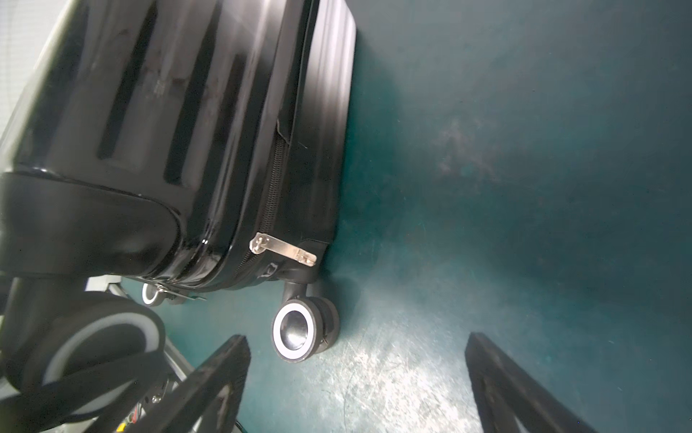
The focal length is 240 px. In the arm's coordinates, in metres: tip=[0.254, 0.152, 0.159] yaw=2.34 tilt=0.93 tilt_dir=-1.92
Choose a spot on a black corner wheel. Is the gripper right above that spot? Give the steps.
Black corner wheel: at (295, 331)
Going straight down, the gripper lands at: (436, 329)
Error right in the picture ~ -0.118 m
Error up in the picture ~ -0.004 m
Picture right, in the arm's axes = (cos(yaw), sin(yaw)) = (cos(2.34), sin(2.34)) = (-0.696, 0.718)
Picture up, in the arm's axes = (-sin(yaw), cos(yaw)) = (-0.718, -0.696)
Move = error right * picture right + error up * picture up = -0.118 * (-0.696, 0.718) + (-0.004) * (-0.718, -0.696) = (0.085, -0.082) m
Goal = tip + move = (0.254, 0.152) + (0.085, -0.082) = (0.339, 0.070) m
Distance to move = sqrt(0.085**2 + (-0.082)**2) = 0.118 m
Lined up (within 0.02 m)? 0.118 >= 0.02, so no
